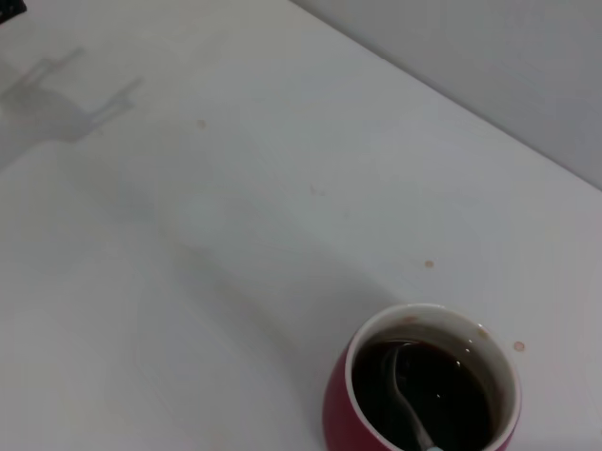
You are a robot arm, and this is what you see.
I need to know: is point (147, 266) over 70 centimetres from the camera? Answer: No.
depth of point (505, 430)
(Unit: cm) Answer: 24.6 centimetres.
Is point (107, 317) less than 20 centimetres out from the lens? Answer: No.
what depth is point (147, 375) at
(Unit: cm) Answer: 34.5 centimetres.
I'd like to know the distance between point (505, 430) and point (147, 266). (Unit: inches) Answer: 9.6 inches.
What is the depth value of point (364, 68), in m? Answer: 0.519 metres.
